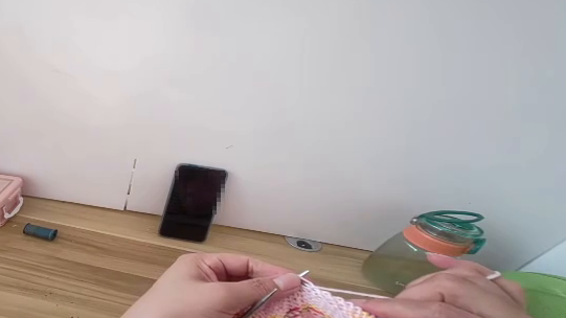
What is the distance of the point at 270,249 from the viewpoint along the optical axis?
22.95 inches

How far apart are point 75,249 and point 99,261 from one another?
45 millimetres

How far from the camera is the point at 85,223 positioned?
0.474m

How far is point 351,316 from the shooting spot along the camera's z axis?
230mm

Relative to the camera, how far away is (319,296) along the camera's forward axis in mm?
240

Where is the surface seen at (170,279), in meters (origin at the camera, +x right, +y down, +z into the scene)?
(-0.068, 0.107, 0.211)

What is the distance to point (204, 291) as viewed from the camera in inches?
7.94

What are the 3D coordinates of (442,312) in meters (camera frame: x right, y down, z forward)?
(0.073, 0.104, 0.220)

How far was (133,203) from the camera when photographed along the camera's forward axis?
0.548m

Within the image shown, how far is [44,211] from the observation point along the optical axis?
46.0cm

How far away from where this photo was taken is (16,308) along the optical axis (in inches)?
11.65

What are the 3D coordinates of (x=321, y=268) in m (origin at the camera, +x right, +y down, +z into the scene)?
(0.053, 0.225, 0.588)

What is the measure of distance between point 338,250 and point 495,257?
0.897 ft

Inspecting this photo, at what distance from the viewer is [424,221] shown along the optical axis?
563 millimetres
